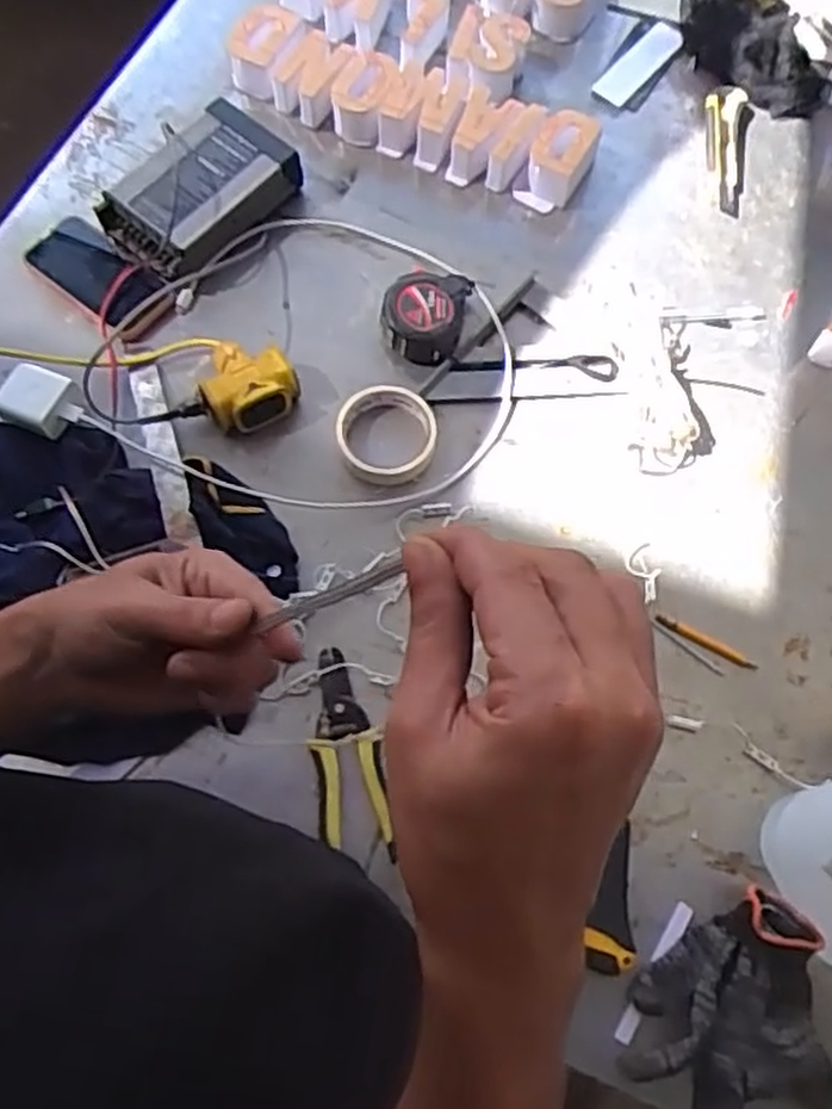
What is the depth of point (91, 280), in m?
0.87
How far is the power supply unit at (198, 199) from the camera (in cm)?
87.8
